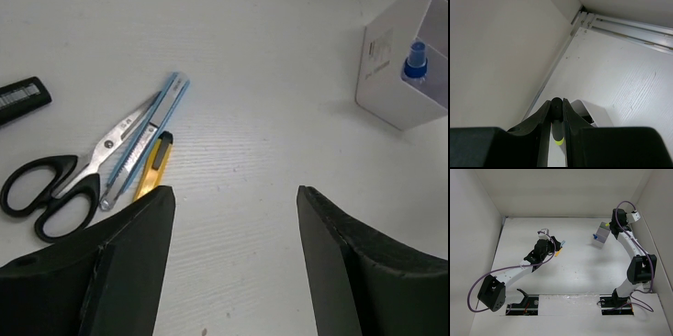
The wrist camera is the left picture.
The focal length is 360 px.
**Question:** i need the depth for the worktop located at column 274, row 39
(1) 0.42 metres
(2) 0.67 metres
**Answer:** 1

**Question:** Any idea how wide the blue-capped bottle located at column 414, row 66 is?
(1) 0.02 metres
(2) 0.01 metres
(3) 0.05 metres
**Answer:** 1

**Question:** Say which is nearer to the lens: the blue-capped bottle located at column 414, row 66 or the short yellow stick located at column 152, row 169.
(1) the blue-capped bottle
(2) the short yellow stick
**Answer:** 2

